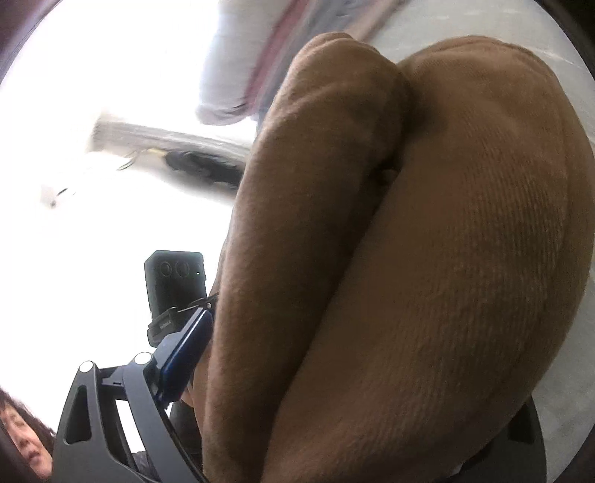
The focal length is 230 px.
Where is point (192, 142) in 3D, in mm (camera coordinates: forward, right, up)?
(2089, -1162, 1123)

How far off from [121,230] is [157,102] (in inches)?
60.44

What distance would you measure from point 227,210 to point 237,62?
1.616m

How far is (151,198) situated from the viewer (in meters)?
1.665

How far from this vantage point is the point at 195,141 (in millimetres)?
2094

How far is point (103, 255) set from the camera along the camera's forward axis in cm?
107.3

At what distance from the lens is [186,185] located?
2.055 m

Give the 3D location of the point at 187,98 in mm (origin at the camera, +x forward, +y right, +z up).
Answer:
(1820, -1174, 1553)

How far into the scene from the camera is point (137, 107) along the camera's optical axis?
5.609ft

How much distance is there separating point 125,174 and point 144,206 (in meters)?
0.570

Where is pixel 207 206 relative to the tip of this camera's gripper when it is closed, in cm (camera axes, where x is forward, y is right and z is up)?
(186.5, -86.1, 41.3)

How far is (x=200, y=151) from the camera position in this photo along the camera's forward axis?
6.986 feet

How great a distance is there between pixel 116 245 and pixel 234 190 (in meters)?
1.426

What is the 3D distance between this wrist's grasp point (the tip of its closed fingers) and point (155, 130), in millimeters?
2736

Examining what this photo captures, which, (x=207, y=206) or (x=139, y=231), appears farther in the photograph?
(x=207, y=206)

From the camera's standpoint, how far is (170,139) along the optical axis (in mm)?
2013

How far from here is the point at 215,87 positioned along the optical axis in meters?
0.644

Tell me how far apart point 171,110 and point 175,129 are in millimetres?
224

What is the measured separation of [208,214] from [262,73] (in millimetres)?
1503

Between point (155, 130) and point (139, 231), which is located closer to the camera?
point (139, 231)

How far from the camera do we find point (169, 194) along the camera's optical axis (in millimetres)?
1832

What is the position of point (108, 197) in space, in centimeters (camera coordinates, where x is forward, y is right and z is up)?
(137.5, -159.8, 41.4)
